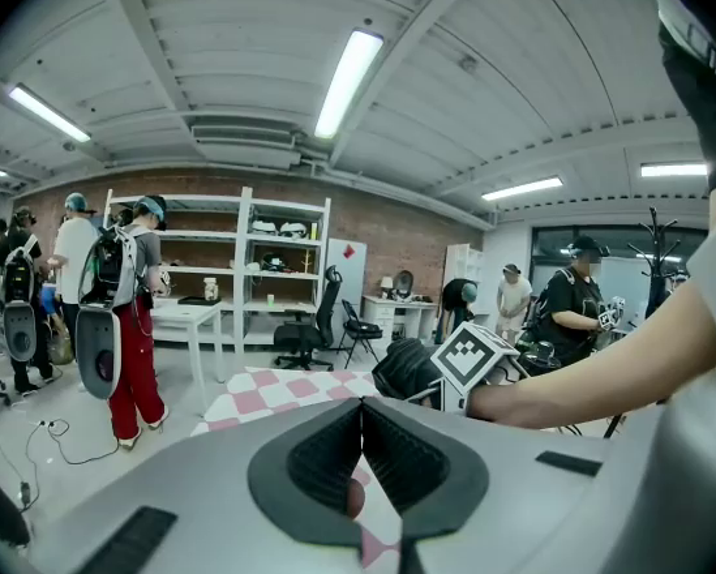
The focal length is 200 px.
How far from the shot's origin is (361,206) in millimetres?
3314

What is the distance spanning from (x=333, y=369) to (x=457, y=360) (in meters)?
2.12

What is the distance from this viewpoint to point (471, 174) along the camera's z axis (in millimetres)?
2606

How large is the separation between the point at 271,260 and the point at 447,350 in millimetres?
2484

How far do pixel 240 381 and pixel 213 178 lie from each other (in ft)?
11.02

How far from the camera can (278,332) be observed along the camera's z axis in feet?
6.41

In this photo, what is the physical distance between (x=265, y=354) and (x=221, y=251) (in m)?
1.65

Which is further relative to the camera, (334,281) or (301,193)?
(301,193)

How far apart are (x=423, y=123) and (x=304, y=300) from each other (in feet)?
9.61

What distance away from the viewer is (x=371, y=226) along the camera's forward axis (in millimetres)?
3415

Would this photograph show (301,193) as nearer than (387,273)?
Yes

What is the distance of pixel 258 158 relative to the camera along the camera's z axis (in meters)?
2.37

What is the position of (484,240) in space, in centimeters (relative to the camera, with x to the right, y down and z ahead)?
(312.8, -118.3, 435.9)

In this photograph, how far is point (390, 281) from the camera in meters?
3.53

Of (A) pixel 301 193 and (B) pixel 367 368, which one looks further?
(A) pixel 301 193

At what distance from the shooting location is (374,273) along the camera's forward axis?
3.54 m

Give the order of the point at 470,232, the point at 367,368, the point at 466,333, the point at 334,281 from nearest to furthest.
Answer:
the point at 466,333, the point at 334,281, the point at 367,368, the point at 470,232

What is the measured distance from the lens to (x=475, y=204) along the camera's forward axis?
3782 mm

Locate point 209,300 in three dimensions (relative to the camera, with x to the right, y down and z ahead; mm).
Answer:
(-1218, 100, 1399)

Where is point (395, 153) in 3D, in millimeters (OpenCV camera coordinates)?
(545, -1972, 2584)

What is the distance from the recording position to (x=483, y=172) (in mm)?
2412

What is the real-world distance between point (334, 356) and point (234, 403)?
7.548 feet

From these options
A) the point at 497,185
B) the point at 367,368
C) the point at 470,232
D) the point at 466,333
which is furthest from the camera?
the point at 470,232
